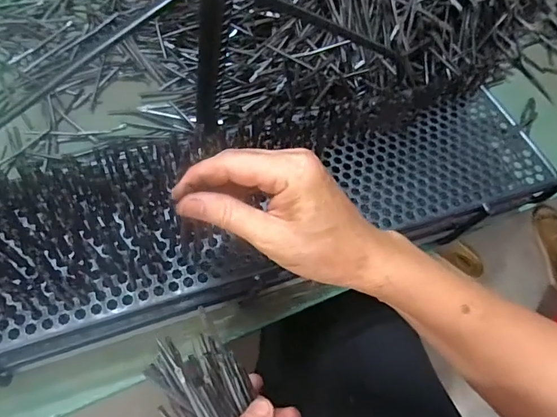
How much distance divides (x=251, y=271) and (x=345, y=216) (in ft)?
0.383

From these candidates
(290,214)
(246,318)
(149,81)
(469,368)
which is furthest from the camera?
(149,81)

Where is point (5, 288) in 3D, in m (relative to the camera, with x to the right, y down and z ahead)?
(-0.200, 0.059, 0.288)

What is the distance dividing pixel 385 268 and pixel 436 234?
0.714 feet

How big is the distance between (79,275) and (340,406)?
288mm

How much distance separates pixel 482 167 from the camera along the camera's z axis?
43.2cm

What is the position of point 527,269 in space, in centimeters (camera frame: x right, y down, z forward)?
(65.1, 16.1, 126.4)

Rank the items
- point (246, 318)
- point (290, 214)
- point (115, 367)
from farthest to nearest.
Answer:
point (246, 318) → point (115, 367) → point (290, 214)

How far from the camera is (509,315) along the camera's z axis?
0.280m

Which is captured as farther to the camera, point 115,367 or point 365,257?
point 115,367

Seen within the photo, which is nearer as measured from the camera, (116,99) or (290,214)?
(290,214)

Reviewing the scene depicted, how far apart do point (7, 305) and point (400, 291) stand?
0.267 meters

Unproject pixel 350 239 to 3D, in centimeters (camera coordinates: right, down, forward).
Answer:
(3.9, 1.7, 25.3)

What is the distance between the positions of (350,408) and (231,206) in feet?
0.941

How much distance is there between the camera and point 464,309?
268mm

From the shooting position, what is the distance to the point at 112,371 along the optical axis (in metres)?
0.365

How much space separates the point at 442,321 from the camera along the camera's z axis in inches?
10.72

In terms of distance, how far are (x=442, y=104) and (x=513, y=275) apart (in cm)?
96.6

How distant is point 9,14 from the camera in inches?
20.21

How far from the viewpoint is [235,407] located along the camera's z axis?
0.286m

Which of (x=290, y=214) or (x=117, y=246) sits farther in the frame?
(x=117, y=246)

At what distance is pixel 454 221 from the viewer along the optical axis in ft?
1.463

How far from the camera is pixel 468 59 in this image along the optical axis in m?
0.590
